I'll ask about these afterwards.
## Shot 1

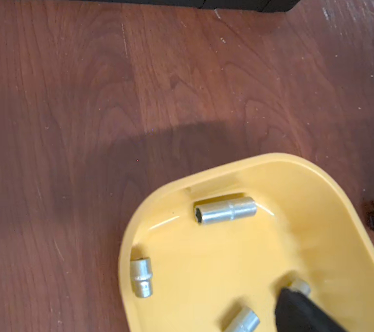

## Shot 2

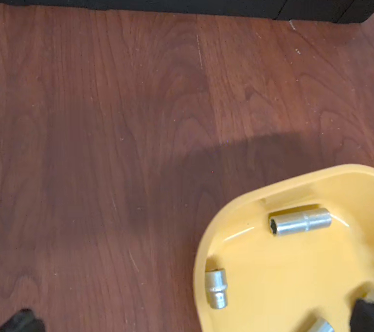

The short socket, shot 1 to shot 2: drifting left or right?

right

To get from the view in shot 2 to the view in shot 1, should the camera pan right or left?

right

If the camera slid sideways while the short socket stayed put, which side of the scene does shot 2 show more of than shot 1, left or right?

left

